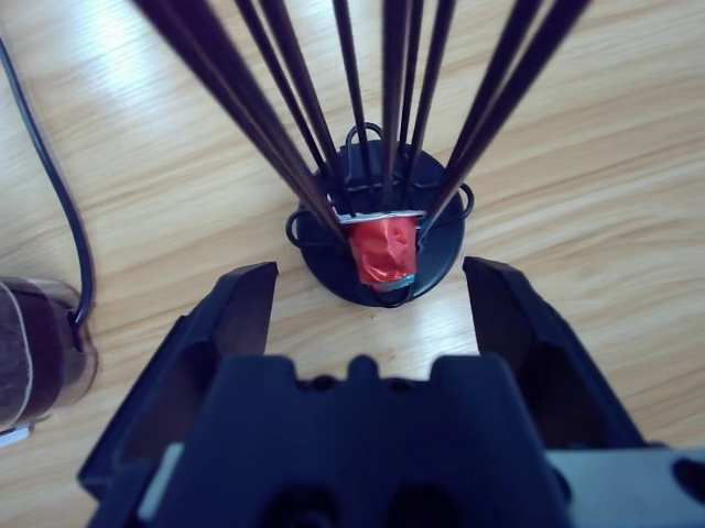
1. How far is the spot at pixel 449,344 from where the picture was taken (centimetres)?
21.5
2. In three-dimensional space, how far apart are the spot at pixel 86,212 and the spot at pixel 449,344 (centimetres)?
27.6
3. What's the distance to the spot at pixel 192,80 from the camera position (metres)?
0.237
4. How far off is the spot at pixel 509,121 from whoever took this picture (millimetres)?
220
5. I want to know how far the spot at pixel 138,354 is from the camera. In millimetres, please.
227
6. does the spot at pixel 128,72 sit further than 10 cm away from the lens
Yes.
